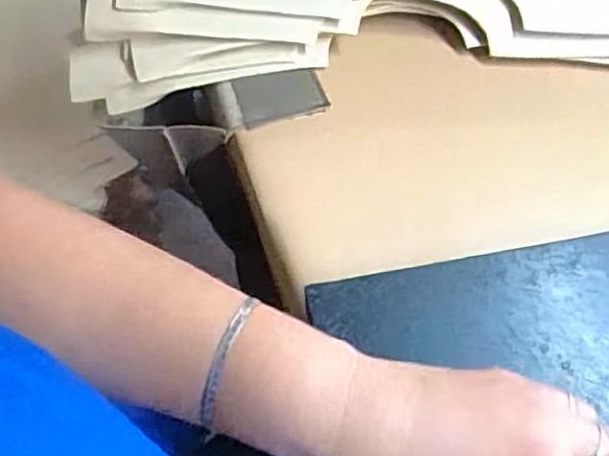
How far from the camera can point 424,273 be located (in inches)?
14.12

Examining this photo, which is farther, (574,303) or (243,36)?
(243,36)

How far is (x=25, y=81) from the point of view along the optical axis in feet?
2.140

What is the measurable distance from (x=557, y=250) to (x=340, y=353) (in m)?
0.160

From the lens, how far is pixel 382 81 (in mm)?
468

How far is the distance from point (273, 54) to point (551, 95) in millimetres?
201

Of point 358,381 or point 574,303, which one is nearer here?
point 358,381

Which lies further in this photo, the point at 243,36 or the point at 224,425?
the point at 243,36

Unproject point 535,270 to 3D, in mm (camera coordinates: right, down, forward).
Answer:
(126, 23, 358)

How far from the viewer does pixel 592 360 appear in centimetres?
33.3

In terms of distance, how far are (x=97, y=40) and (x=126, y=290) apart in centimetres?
24.5

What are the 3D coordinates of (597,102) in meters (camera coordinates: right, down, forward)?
(0.207, -0.089, 0.455)

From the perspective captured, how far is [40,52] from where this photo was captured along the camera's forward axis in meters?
0.656

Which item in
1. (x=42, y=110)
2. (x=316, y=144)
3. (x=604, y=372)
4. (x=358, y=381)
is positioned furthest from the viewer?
(x=42, y=110)

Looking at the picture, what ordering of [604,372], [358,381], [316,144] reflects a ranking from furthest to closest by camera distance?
[316,144] > [604,372] > [358,381]

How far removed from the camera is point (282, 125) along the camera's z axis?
0.445m

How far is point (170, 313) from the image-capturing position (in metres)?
0.277

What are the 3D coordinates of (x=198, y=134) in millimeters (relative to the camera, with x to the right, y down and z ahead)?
(-74, -65, 451)

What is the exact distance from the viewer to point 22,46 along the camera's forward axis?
2.157ft

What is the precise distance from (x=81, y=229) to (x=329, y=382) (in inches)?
4.98

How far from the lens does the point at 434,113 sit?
45.4cm

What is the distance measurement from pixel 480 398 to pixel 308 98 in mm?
260

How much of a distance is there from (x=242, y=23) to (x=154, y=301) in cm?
25.0
